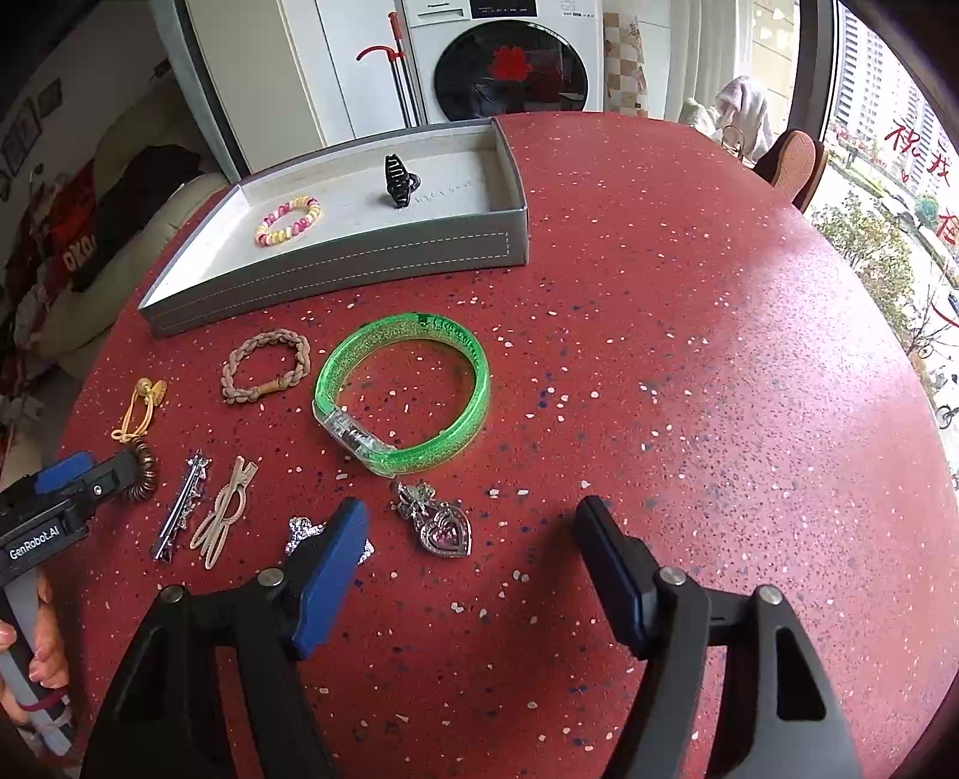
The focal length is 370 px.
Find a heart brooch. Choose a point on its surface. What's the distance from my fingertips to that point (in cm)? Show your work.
Where the fingertips would meet: pixel (472, 511), depth ≈ 12.9 cm
Heart brooch: pixel (441, 528), depth ≈ 12.4 cm
Forward = object depth − fingertip depth = 12.4 − 12.9 = -0.5 cm
Right of the fingertips ≈ -1.1 cm
Down from the fingertips ≈ 0.5 cm
Total distance = √(forward² + right² + down²) = √((-0.5)² + (-1.1)² + 0.5²) = 1.3 cm
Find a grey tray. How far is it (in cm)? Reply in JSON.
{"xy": [336, 264], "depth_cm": 18.6}
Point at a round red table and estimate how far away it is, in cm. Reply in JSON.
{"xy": [690, 360], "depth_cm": 15.0}
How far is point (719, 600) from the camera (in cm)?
6.4
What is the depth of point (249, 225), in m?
0.291
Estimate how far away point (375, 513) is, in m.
0.133
